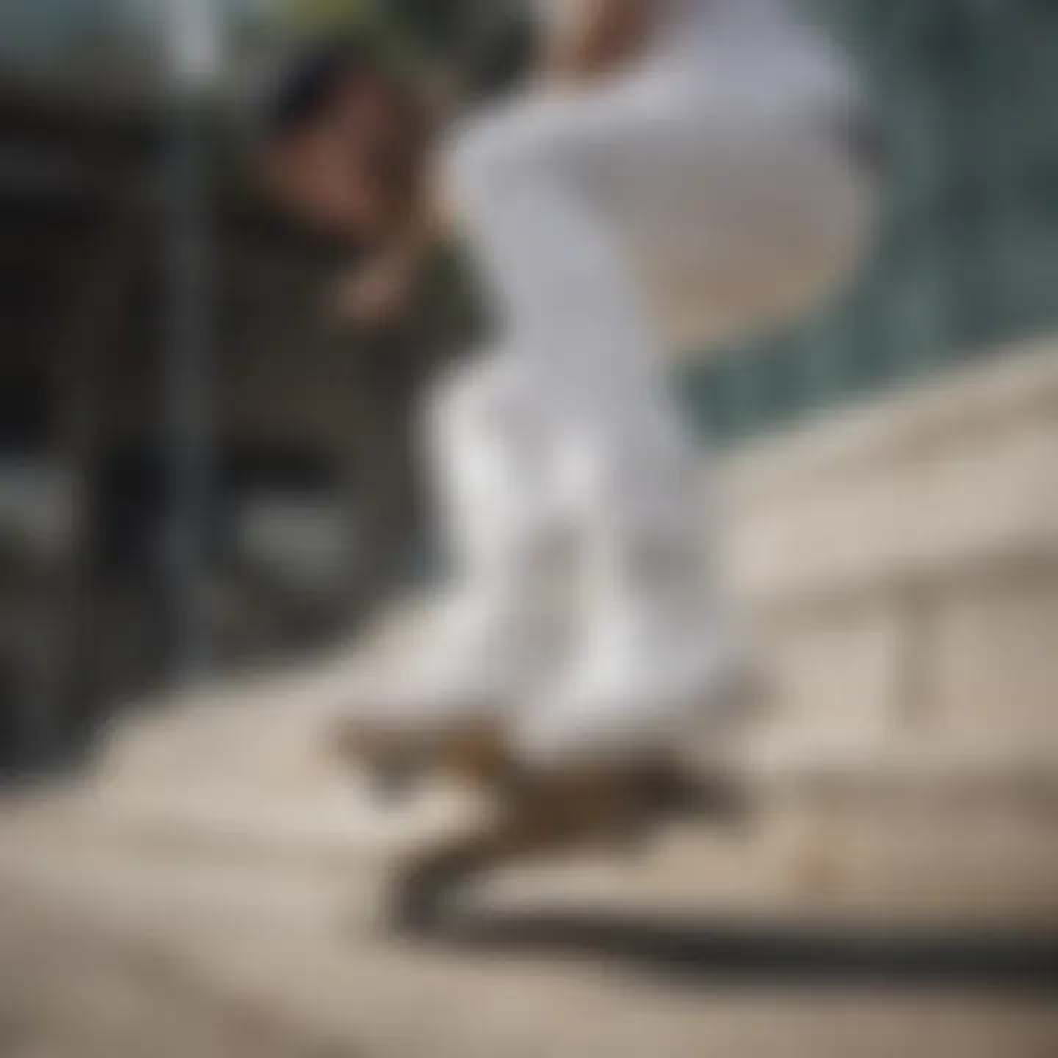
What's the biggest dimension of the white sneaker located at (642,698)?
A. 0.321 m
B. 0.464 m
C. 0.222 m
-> A. 0.321 m
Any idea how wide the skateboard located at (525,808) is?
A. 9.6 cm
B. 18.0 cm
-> B. 18.0 cm
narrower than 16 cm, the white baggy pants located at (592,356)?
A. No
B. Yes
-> A. No
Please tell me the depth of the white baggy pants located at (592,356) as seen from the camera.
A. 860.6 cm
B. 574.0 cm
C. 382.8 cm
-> C. 382.8 cm
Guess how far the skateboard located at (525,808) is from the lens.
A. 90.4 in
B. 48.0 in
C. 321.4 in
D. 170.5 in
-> D. 170.5 in
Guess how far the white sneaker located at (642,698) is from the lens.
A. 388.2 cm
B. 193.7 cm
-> A. 388.2 cm
